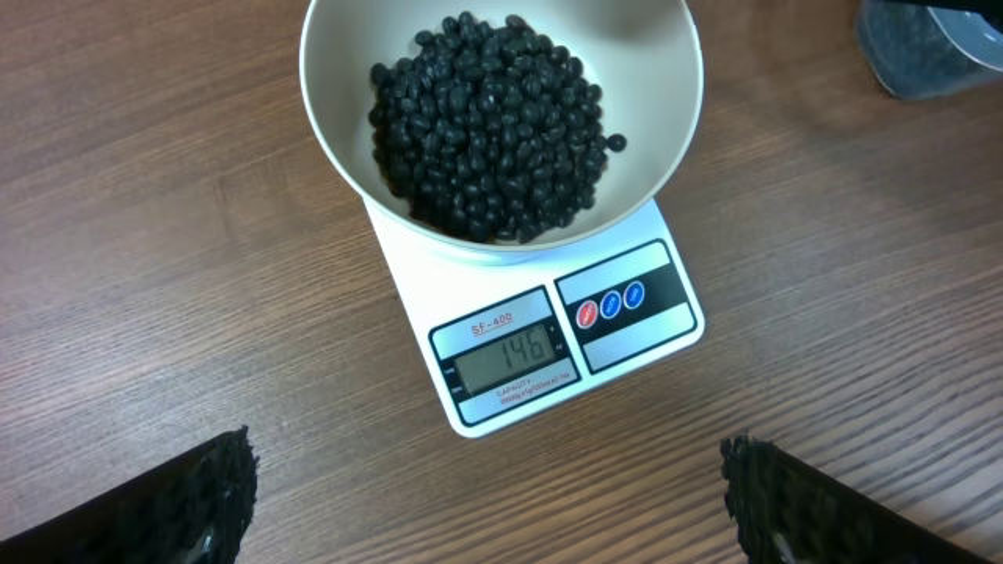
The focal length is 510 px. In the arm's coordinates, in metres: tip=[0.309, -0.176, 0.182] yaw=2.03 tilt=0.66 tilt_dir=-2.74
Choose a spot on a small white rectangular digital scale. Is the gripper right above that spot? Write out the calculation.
Small white rectangular digital scale: pixel (538, 328)
Where the gripper would land: (485, 415)
Error right in the image ≈ 0.028 m
Error up in the image ≈ 0.045 m
Image right, in the arm's axes = (cos(yaw), sin(yaw)) = (cos(2.03), sin(2.03)) = (-0.443, 0.896)
Image up, in the arm's axes = (-sin(yaw), cos(yaw)) = (-0.896, -0.443)
Move = error right · image right + error up · image up = 0.028 · (-0.443, 0.896) + 0.045 · (-0.896, -0.443) = (-0.053, 0.005) m
New position = tip + move = (0.309, -0.176) + (-0.053, 0.005) = (0.256, -0.171) m
Distance to move = √((-0.053)² + 0.005²) = 0.053 m
Lined up (within 0.02 m)? 0.053 ≥ 0.02, so no
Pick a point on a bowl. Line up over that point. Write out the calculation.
Bowl: pixel (632, 39)
Where the gripper would land: (485, 415)
Error right in the image ≈ 0.069 m
Error up in the image ≈ 0.183 m
Image right, in the arm's axes = (cos(yaw), sin(yaw)) = (cos(2.03), sin(2.03)) = (-0.443, 0.896)
Image up, in the arm's axes = (-sin(yaw), cos(yaw)) = (-0.896, -0.443)
Move = error right · image right + error up · image up = 0.069 · (-0.443, 0.896) + 0.183 · (-0.896, -0.443) = (-0.195, -0.019) m
New position = tip + move = (0.309, -0.176) + (-0.195, -0.019) = (0.114, -0.195) m
Distance to move = √((-0.195)² + (-0.019)²) = 0.196 m
Lined up before the move (within 0.02 m)? 0.196 ≥ 0.02, so no
